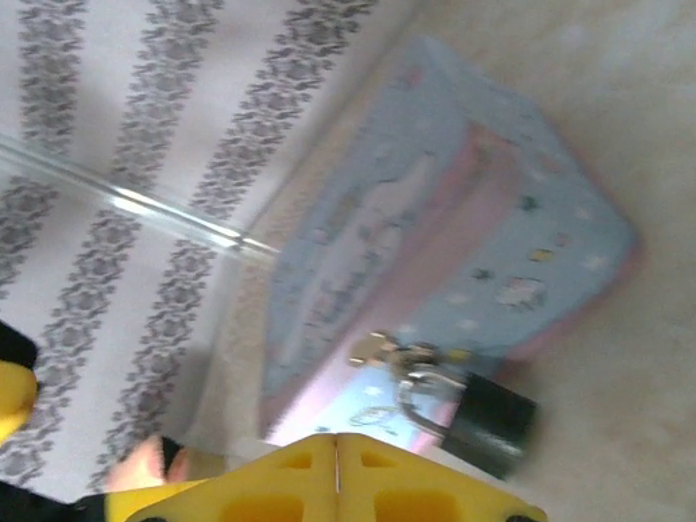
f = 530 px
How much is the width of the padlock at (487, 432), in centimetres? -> roughly 3.2 cm
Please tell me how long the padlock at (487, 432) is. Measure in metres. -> roughly 0.051 m
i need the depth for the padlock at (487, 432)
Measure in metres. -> roughly 0.195 m
